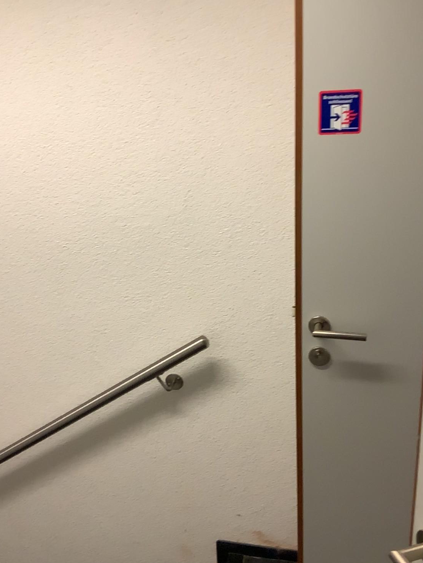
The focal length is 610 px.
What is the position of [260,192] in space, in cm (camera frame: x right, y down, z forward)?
(14, -25, 171)

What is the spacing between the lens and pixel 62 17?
166 cm

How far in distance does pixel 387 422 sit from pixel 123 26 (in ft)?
4.10

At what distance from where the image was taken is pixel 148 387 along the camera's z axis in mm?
2004

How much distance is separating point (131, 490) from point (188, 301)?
2.58 ft

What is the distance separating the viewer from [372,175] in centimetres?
136

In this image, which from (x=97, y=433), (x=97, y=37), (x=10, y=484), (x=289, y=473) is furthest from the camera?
(x=10, y=484)

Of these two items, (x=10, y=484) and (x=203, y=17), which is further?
(x=10, y=484)

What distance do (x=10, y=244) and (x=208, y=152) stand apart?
28.2 inches

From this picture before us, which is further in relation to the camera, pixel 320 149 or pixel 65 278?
pixel 65 278

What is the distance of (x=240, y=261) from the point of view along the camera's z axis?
1.80 m

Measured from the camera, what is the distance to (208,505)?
2131mm

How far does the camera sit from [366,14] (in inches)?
49.5

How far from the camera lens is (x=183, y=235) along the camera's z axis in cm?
181

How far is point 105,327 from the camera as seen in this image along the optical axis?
6.47ft

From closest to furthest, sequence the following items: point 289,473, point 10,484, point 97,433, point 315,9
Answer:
1. point 315,9
2. point 289,473
3. point 97,433
4. point 10,484

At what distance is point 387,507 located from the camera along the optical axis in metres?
1.65

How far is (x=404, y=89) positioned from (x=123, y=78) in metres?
0.77

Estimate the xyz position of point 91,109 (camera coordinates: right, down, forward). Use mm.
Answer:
(-342, -489, 1731)

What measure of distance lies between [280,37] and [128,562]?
191 cm

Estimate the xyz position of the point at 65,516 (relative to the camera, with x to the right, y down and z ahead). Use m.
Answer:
(-0.55, 0.89, 2.30)

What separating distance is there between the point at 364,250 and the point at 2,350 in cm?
130

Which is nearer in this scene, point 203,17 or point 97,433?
point 203,17
